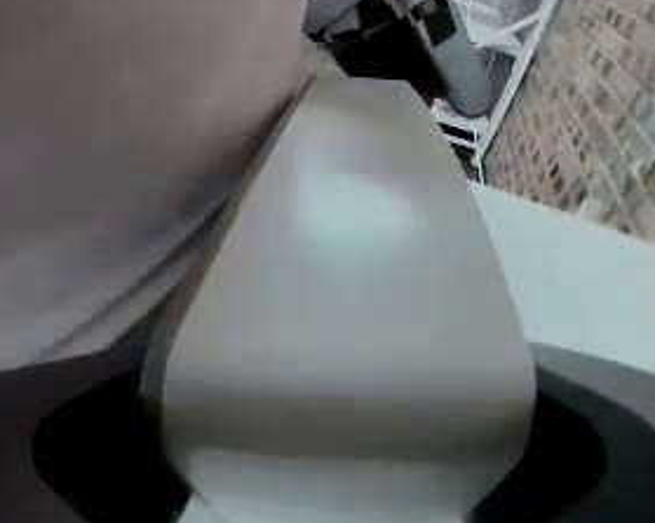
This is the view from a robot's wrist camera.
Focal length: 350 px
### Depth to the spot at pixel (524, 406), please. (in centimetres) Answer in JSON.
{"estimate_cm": 6.0}

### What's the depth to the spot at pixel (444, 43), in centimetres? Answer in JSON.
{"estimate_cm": 17.1}

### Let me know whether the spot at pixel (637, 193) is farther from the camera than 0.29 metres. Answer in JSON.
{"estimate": true}

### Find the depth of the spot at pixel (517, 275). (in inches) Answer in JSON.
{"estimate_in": 11.4}

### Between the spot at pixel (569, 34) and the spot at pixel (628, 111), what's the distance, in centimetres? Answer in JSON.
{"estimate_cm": 58.5}

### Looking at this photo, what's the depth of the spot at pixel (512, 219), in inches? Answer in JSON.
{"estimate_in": 13.0}

